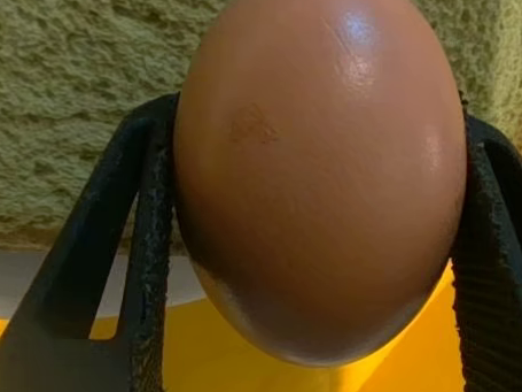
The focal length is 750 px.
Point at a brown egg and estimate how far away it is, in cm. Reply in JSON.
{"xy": [321, 133], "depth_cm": 9.2}
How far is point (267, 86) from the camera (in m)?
0.094
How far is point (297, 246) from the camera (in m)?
0.095
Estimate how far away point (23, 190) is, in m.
0.125
